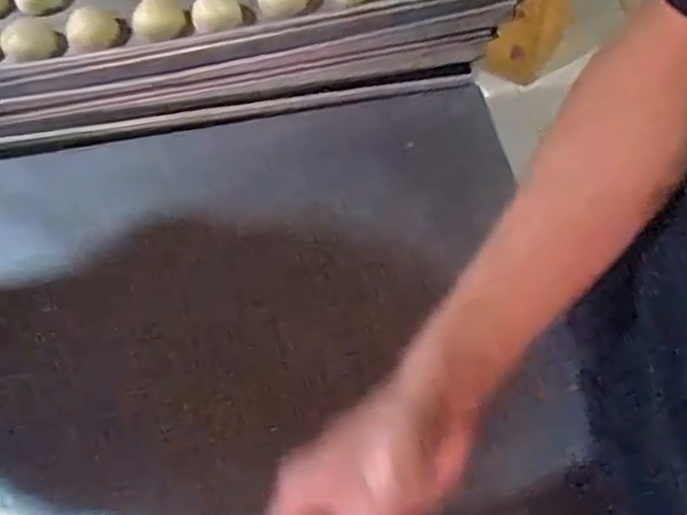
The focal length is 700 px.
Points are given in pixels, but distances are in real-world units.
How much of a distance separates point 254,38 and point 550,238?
1.338 ft

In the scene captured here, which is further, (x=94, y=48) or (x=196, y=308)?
(x=94, y=48)

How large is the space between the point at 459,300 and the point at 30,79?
51.0 cm

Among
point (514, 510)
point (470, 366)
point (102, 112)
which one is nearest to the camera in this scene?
point (470, 366)

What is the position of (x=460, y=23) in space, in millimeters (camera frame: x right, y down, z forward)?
(115, -230, 685)

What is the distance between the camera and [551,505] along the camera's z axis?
19.29 inches

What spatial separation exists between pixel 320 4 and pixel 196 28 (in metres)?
0.13

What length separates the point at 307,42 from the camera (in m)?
0.69

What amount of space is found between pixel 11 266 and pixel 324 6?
39.0 centimetres

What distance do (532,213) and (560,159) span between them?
34 mm

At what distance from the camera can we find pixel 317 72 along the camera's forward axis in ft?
2.30

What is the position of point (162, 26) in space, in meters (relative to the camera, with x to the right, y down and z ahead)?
(-0.184, -0.236, 0.712)

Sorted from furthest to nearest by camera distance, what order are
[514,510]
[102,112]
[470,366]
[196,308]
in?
[102,112]
[196,308]
[514,510]
[470,366]

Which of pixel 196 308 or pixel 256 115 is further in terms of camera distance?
pixel 256 115

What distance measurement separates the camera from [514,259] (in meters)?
0.39

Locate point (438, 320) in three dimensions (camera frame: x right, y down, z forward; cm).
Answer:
(5.1, 3.4, 38.0)

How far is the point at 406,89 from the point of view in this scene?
71.7cm

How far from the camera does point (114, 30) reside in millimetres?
704

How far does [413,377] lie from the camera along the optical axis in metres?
0.37

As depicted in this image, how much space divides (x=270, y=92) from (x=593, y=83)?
0.39 m

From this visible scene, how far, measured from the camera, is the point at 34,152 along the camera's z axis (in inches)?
28.36

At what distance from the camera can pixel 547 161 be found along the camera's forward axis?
0.39 meters

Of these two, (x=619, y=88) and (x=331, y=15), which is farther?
(x=331, y=15)
